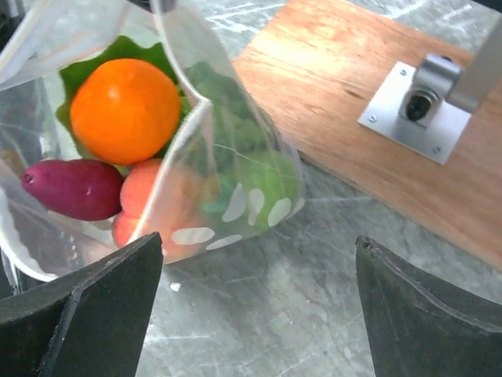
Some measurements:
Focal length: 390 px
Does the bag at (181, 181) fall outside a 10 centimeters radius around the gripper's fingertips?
No.
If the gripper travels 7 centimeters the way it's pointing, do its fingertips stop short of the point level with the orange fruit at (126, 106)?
Yes.
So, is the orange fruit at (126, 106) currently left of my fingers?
Yes.
